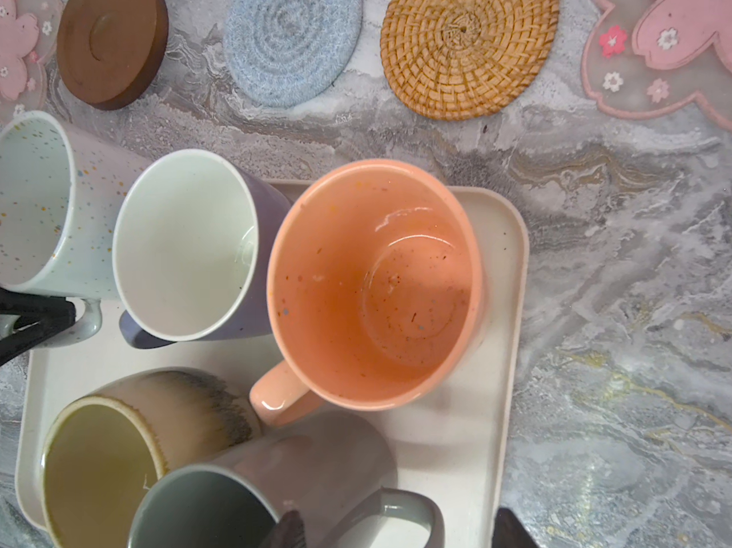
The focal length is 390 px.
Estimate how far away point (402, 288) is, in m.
0.231
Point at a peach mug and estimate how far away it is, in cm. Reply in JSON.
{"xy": [375, 272], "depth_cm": 23.6}
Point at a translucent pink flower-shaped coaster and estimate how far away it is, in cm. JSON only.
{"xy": [5, 34], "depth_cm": 36.1}
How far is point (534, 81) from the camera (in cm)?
22.5
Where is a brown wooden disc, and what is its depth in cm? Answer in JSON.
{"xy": [112, 37], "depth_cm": 31.5}
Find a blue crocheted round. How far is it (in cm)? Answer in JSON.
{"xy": [295, 20], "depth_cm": 27.2}
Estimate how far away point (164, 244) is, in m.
0.209
